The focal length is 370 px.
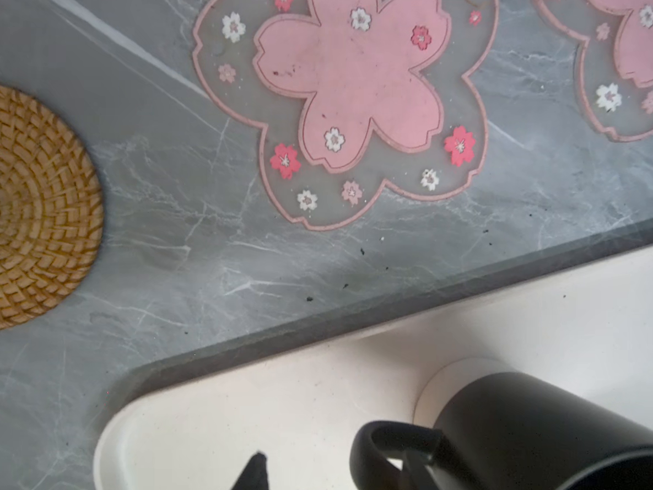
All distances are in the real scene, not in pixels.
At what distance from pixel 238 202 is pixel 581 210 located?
0.19m

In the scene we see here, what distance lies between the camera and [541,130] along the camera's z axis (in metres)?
0.20

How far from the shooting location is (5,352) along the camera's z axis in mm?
183

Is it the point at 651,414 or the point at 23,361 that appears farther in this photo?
the point at 651,414

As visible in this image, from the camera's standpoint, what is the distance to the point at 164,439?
187 millimetres

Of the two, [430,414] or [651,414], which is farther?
[651,414]

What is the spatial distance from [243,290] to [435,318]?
0.334ft

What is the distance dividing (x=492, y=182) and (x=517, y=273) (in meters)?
0.05

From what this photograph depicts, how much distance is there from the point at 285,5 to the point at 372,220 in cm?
10.7

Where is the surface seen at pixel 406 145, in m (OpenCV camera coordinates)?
(0.042, -0.048, 0.194)

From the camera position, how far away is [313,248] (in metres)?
0.19

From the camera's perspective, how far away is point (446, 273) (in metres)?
0.20

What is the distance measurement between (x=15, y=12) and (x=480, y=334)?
27.1 cm

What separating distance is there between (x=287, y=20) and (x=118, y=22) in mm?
80

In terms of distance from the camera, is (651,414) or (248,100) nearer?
(248,100)

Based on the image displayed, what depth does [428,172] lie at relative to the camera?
19.5cm

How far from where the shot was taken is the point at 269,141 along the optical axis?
0.622 ft

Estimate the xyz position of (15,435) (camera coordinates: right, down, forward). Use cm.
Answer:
(-15.5, 8.9, 18.5)

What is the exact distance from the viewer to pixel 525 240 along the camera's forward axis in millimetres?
202

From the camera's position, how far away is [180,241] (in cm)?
18.8

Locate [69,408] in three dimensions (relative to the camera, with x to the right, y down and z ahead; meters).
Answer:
(-0.129, 0.077, 0.186)
